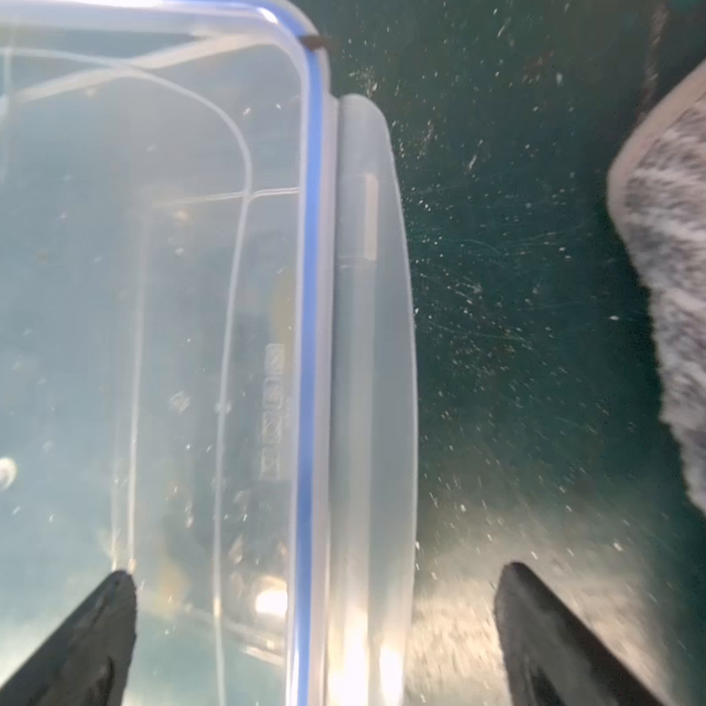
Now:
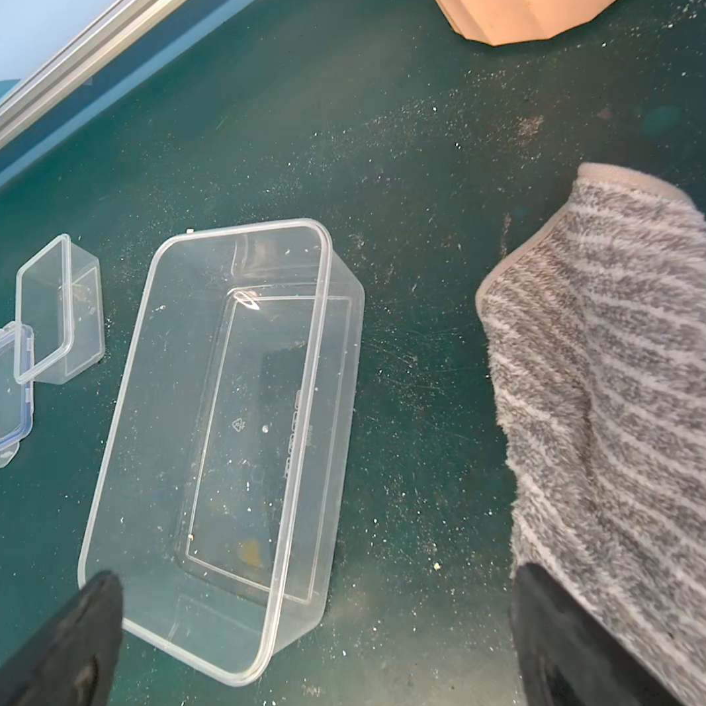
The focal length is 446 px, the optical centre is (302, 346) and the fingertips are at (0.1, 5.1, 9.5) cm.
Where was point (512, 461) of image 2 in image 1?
out of view
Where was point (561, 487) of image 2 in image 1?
out of view
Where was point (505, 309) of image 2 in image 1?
[694, 199]
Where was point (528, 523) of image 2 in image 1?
out of view
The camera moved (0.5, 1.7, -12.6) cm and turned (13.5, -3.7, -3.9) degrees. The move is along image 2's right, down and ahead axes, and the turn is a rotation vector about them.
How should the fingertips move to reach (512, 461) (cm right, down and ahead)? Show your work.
Same point in image 1: out of view, so can't triangulate
Depth by eye ≈ 22.2 cm
Right of the camera ≈ 10.5 cm
Down from the camera ≈ 5.4 cm
From the fingertips = (right, down, depth) − fingertips = (10.5, 5.4, 22.2) − (0.1, 5.1, 9.5) = (10.4, 0.3, 12.7) cm
Would closing now pinch that exact spot? no
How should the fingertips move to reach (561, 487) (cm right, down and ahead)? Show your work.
Same point in image 1: out of view, so can't triangulate
Depth by eye ≈ 19.9 cm
Right of the camera ≈ 11.6 cm
Down from the camera ≈ 5.9 cm
From the fingertips = (right, down, depth) − fingertips = (11.6, 5.9, 19.9) − (0.1, 5.1, 9.5) = (11.5, 0.8, 10.4) cm
Would closing now pinch that exact spot? no
